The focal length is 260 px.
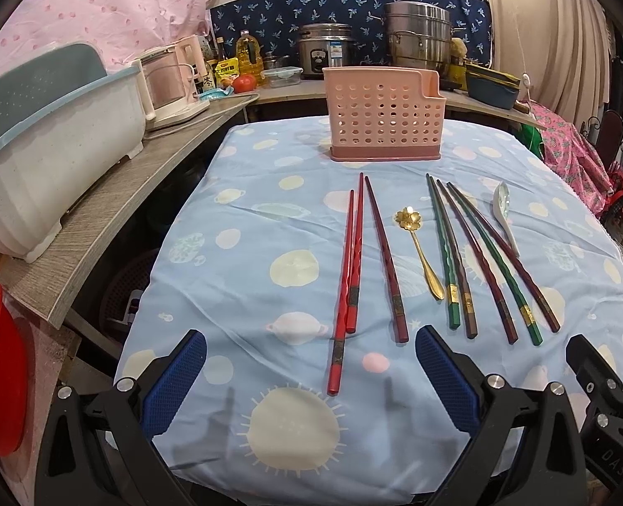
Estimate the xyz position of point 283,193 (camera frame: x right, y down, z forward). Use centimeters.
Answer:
(-3.6, -7.8, 32.6)

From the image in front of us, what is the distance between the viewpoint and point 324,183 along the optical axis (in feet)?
1.098

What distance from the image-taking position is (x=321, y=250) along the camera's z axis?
247 mm

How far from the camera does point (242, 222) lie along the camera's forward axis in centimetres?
29.2

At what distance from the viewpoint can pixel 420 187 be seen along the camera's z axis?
0.311m

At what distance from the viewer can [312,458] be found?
123mm

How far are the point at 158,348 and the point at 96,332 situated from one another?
0.524 feet

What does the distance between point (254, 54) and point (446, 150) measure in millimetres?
918

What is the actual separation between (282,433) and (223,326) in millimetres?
100

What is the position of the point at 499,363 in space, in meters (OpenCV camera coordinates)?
(0.146, 0.085, 0.144)

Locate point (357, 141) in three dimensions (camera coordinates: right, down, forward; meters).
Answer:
(0.071, -0.169, 0.359)

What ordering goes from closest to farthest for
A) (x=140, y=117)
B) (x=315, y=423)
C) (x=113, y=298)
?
(x=315, y=423) → (x=140, y=117) → (x=113, y=298)

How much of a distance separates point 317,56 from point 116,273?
102.9 centimetres

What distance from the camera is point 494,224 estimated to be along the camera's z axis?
25.0 centimetres

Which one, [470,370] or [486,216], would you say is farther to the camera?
[486,216]

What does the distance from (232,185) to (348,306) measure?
26.1 centimetres

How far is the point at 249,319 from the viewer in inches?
7.92

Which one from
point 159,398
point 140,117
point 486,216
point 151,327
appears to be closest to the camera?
point 159,398

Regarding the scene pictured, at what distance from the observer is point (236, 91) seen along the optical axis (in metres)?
0.779

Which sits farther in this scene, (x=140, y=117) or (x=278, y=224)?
(x=140, y=117)

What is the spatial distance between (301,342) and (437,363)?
0.372 ft

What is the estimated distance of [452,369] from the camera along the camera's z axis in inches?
3.00
